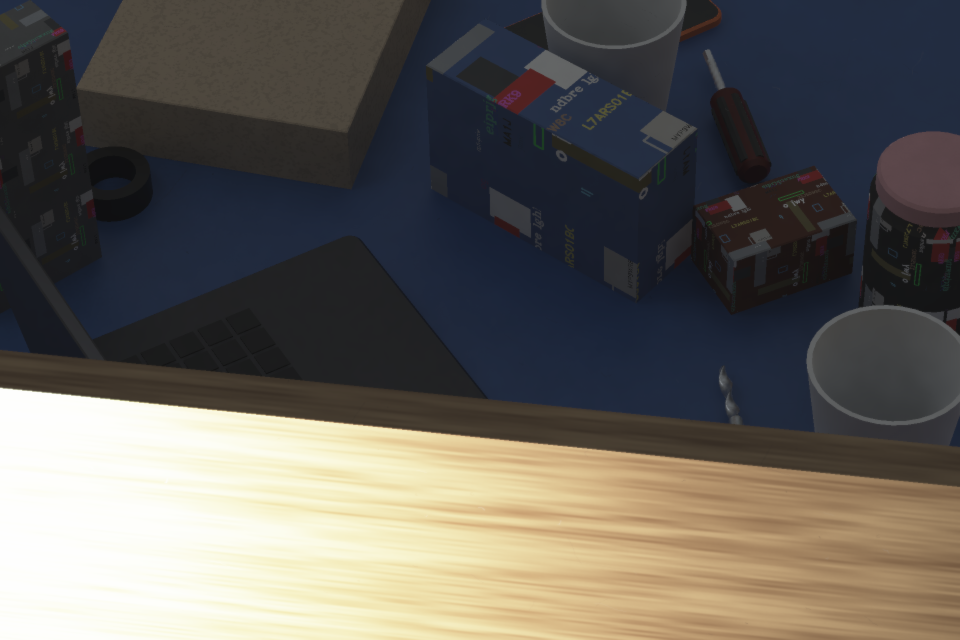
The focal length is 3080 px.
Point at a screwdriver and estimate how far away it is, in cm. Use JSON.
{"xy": [737, 129], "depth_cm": 195.7}
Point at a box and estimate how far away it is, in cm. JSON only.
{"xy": [773, 239], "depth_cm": 184.9}
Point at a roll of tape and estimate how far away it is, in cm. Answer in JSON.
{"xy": [126, 195], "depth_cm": 192.9}
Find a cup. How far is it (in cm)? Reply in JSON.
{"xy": [886, 376], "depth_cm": 176.1}
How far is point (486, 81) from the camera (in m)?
1.867
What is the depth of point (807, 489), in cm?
115.4
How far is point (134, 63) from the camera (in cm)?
197.0
